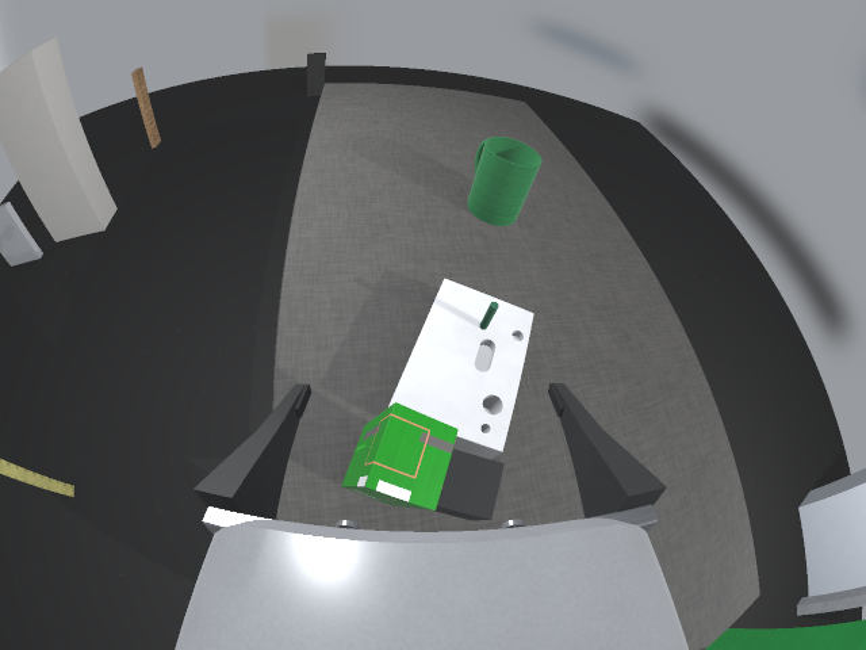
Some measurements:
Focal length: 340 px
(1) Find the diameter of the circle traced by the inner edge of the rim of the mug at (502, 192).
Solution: 0.078 m
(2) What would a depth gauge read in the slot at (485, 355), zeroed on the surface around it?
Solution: 0.012 m
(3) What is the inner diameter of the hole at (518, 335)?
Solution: 0.013 m
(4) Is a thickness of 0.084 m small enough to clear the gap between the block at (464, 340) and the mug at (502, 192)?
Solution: yes
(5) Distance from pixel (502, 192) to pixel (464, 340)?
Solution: 0.233 m
